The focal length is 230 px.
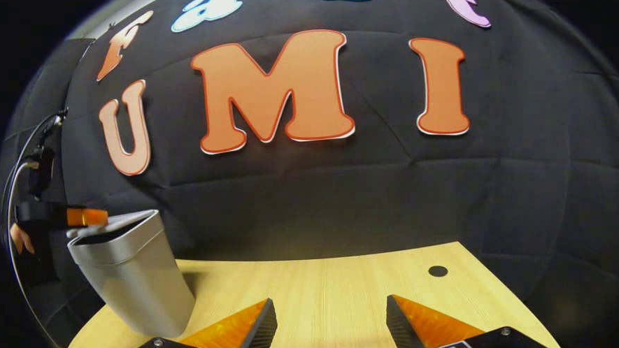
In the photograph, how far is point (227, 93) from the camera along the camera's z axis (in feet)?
1.653

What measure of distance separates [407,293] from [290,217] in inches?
15.05

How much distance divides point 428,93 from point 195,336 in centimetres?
65.8

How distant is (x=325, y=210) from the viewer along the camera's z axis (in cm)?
58.7

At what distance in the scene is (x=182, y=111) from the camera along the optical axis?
513mm

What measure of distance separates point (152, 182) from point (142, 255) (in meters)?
0.287

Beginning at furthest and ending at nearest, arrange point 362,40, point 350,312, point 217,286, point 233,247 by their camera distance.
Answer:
point 233,247, point 217,286, point 362,40, point 350,312

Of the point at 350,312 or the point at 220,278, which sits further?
the point at 220,278

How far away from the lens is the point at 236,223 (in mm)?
599

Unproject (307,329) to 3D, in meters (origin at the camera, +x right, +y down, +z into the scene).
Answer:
(-0.010, 0.359, 0.355)

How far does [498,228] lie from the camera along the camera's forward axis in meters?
0.585

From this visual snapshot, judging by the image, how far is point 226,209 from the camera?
0.584 m

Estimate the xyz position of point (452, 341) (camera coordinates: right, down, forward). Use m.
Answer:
(0.065, 0.083, 0.057)

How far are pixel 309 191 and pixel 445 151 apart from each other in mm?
398

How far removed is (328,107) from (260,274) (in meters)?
0.557

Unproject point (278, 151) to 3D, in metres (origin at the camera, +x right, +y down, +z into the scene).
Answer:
(-0.077, -0.062, 0.544)

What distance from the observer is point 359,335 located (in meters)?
0.318

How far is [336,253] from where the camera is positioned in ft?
2.057

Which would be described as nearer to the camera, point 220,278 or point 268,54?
point 268,54

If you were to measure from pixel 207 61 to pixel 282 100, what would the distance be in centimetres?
25.7

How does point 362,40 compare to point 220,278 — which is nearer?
point 362,40

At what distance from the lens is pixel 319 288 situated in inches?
19.86

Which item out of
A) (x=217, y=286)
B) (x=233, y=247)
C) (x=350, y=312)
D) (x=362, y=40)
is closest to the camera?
(x=350, y=312)
